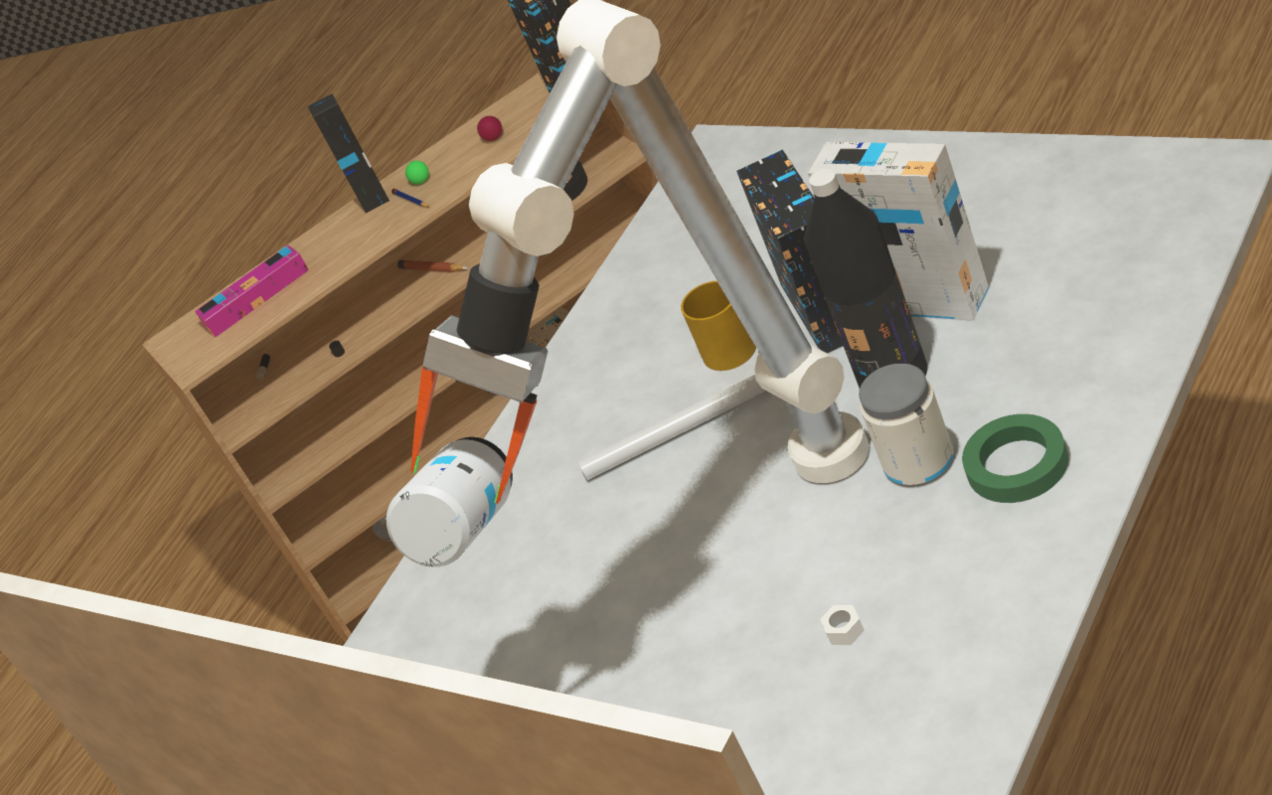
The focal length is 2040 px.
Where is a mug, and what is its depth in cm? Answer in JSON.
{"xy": [716, 328], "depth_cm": 254.9}
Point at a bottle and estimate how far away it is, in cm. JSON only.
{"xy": [860, 280], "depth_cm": 233.3}
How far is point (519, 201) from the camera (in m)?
1.907
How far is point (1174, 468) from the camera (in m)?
3.419
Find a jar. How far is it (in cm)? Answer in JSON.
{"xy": [448, 502], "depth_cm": 199.9}
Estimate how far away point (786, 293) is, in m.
2.653
